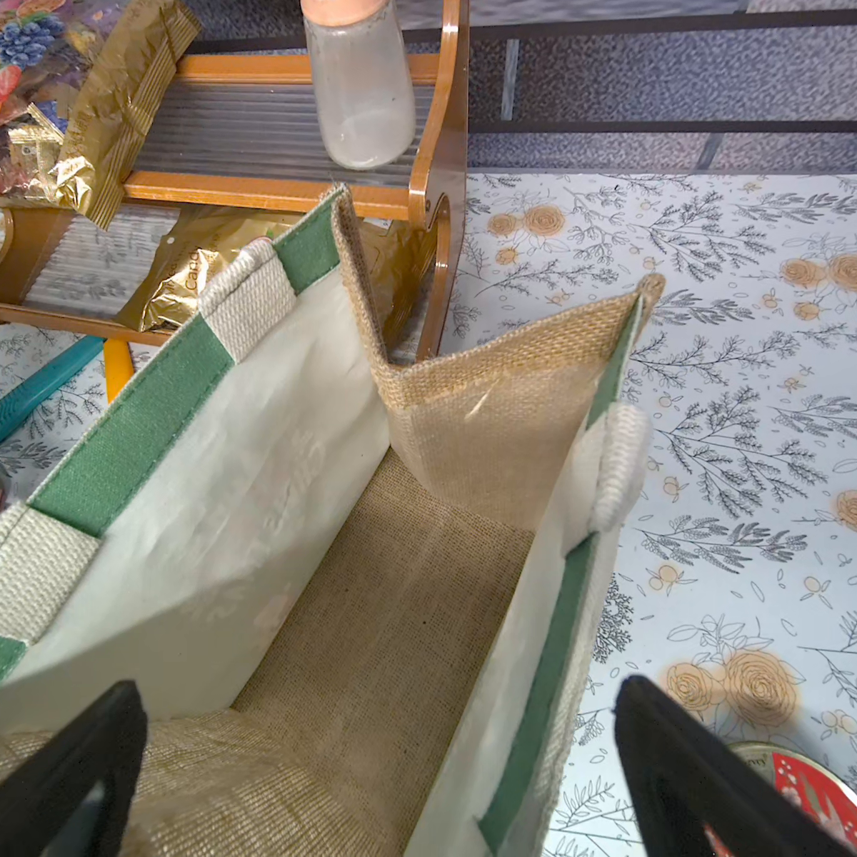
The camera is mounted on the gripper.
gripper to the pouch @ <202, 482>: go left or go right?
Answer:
left
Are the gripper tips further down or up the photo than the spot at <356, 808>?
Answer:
up
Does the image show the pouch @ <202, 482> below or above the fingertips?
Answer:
above
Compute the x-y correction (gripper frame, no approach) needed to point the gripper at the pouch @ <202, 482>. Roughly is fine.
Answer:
83 mm left and 33 mm down
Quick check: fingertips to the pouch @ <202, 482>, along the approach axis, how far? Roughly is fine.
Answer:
129 mm
